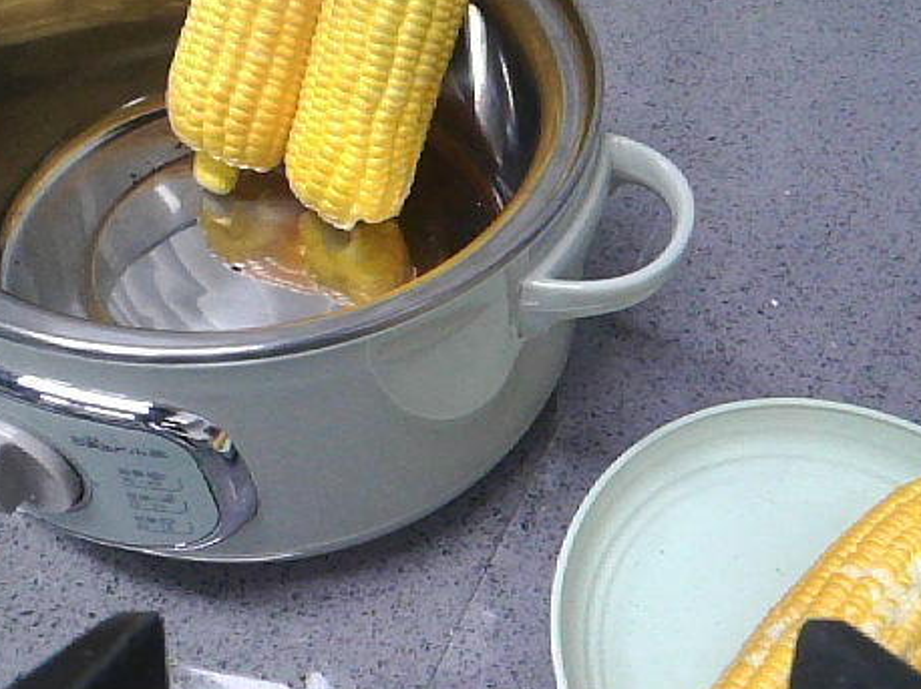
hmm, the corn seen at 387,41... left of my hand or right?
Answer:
left
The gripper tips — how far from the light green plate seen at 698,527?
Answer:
26.7 cm
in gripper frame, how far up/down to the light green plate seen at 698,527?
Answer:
down 9.5 cm
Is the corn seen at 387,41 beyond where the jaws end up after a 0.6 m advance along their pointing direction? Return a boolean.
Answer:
false
